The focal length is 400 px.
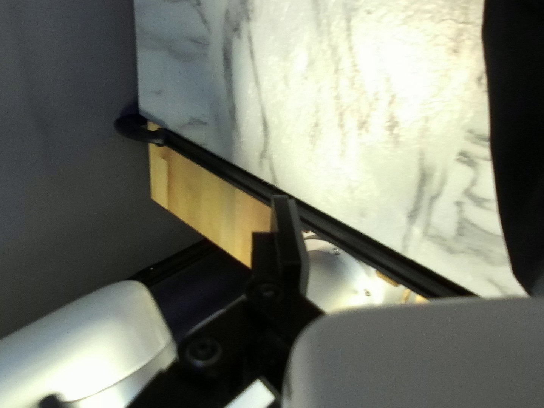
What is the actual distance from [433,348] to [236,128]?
0.469 m

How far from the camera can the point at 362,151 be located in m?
0.420

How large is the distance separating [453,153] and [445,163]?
0.011 meters

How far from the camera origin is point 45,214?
0.626m

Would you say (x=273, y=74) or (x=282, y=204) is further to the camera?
(x=273, y=74)

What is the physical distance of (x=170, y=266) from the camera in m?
0.900

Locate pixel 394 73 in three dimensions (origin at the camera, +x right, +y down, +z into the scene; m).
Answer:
(0.105, -0.113, 0.374)

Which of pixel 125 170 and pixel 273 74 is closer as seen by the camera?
pixel 273 74

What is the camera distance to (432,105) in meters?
0.362

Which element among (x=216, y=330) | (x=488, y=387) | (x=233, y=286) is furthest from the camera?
(x=233, y=286)

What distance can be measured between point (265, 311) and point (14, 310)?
2.347ft

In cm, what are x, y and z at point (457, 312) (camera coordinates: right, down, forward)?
(3.5, 2.1, 8.2)

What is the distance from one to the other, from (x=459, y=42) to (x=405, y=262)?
0.207 m

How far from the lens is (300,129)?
46.0cm

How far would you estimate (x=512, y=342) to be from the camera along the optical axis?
0.077 m

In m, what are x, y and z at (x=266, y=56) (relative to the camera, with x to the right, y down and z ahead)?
(-0.007, -0.160, 0.455)

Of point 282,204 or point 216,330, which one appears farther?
point 282,204

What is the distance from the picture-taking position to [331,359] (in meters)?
0.073

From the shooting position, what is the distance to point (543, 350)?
7.5 centimetres

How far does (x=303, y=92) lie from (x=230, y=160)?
6.04 inches

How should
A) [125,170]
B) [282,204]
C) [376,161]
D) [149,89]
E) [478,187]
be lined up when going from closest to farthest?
[282,204], [478,187], [376,161], [149,89], [125,170]

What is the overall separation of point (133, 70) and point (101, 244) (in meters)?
0.313

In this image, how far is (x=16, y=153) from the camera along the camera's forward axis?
55.5cm
